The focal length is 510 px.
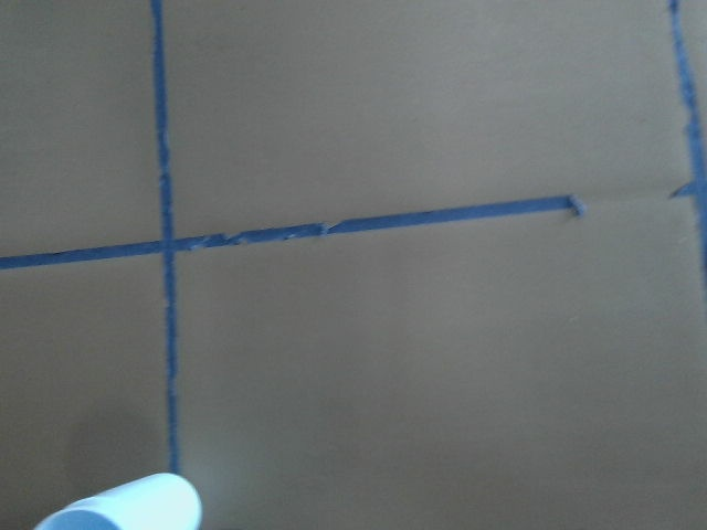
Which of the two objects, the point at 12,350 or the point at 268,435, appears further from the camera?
the point at 12,350

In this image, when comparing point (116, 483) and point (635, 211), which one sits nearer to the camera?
point (635, 211)

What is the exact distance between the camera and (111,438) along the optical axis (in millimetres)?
397

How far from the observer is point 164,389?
39.5 centimetres

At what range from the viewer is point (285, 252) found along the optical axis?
0.392 m

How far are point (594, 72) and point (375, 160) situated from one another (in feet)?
0.568

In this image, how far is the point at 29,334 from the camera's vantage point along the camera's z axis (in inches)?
16.21

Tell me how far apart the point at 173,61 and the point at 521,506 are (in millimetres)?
431

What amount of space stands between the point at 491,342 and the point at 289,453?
0.169 meters

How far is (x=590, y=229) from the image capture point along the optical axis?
0.367 m

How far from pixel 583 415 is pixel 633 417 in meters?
0.033

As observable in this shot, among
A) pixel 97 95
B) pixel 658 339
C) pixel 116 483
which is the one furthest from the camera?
pixel 97 95

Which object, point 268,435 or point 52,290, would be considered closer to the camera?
point 268,435

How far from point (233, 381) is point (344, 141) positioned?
20.2 cm

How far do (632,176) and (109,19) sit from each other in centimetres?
43.2

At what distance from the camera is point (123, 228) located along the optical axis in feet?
1.343

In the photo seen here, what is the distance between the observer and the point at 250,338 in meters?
0.390

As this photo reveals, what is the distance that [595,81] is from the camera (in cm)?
37.4

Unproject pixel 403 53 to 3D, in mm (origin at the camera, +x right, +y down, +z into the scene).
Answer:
(38, -162, 393)

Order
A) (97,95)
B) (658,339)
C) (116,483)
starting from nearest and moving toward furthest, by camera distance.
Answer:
1. (658,339)
2. (116,483)
3. (97,95)

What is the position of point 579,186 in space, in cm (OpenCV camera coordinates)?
(16.3, -5.6, 37.0)

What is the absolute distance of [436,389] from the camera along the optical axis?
1.216ft

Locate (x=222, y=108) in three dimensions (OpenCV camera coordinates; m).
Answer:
(-0.106, -0.123, 0.408)
